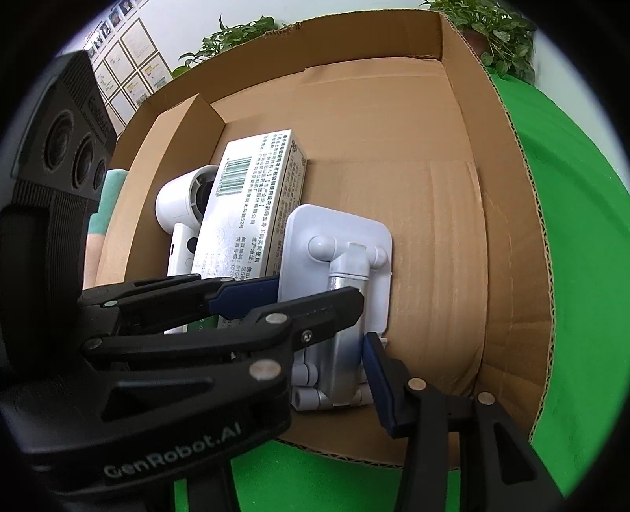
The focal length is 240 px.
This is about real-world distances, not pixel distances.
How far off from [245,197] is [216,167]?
52mm

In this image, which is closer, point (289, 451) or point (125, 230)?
point (289, 451)

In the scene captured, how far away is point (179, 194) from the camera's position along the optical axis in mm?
160

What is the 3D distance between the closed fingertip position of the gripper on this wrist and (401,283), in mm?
64

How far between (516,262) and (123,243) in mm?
285

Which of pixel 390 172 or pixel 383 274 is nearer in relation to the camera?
pixel 383 274

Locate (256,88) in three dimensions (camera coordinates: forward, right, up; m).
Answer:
(0.254, -0.083, 0.252)

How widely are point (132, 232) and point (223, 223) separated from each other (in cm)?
9.5

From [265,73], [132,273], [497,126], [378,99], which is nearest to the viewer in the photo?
[497,126]

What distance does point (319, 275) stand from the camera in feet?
0.419

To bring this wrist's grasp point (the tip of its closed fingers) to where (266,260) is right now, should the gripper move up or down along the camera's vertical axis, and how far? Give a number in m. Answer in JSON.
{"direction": "up", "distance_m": 0.043}

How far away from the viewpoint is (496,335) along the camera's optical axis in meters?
0.107

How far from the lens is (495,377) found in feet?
0.315

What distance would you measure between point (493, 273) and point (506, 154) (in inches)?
2.87

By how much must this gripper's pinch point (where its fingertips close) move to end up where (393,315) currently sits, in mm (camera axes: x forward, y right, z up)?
(17, 48, 9)

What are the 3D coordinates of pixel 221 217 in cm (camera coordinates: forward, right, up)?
(16.0, -6.8, 3.9)

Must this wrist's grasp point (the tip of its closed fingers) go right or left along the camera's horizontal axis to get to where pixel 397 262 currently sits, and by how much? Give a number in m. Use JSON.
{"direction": "right", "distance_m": 0.052}

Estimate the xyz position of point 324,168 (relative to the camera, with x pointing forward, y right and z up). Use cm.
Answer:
(18.5, 0.6, 8.5)

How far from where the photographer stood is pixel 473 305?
0.423 ft

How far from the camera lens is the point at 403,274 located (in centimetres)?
14.9

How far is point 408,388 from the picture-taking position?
0.071 m

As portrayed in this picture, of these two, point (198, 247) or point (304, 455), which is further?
point (198, 247)

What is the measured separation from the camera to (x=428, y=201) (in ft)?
0.499

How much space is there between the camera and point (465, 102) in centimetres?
13.9

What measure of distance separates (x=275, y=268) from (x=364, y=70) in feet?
0.796

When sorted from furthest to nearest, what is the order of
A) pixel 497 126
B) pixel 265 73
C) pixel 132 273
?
pixel 265 73
pixel 132 273
pixel 497 126

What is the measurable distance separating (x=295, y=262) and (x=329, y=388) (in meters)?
0.067
